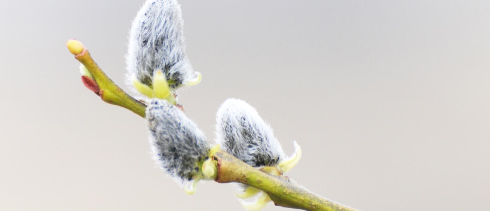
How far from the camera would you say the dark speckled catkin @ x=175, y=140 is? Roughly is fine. Around 14 centimeters.
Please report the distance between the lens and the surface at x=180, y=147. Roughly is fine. Around 14 centimeters.
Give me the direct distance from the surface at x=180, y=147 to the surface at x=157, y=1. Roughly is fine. Around 4 centimeters.
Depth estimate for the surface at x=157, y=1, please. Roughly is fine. Around 15 centimeters.
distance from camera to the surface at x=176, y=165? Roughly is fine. Around 14 centimeters.
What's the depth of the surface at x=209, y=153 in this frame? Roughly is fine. Around 15 centimeters.
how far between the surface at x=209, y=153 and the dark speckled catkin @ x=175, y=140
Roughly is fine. Around 1 centimeter.
